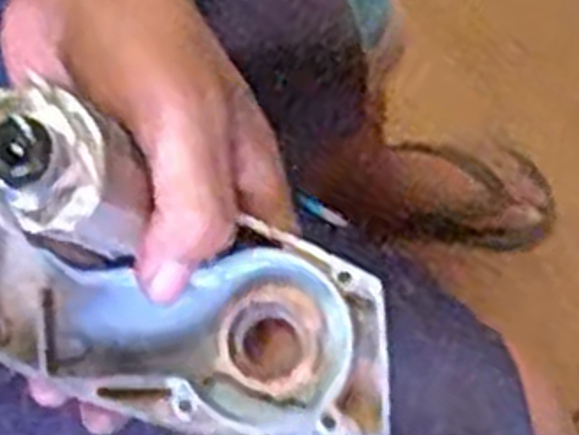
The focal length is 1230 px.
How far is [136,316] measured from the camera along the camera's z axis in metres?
0.412

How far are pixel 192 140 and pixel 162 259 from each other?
0.037 m

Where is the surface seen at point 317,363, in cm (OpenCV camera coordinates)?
(0.9, 4.7, 39.8)

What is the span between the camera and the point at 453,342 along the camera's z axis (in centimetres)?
53.0

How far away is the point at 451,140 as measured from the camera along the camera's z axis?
4.209ft

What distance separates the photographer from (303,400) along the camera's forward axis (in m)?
0.401

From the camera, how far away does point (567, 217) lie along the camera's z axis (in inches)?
52.74

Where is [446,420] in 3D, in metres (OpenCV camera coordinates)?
(0.066, 0.085, 0.513)

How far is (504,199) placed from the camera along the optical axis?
1250 millimetres

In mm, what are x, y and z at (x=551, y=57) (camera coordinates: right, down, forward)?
(303, -186, 1406)

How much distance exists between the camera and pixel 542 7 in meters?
1.415

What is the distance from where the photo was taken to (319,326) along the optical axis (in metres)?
0.399

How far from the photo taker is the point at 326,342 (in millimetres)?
399
